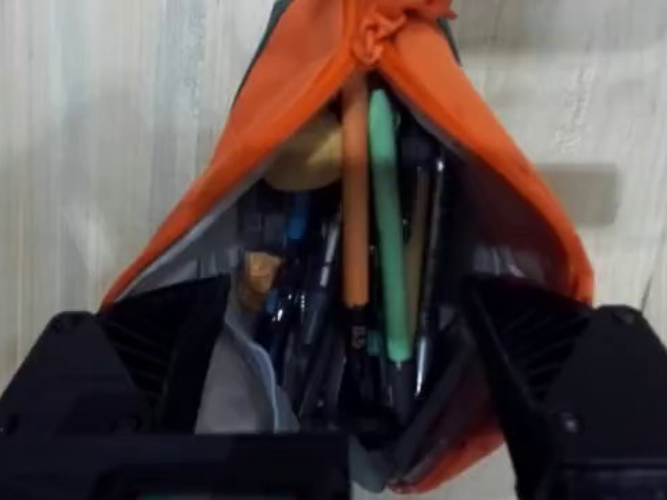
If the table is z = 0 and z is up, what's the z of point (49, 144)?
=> Roughly 0.0in.
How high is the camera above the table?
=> Roughly 9.8in.
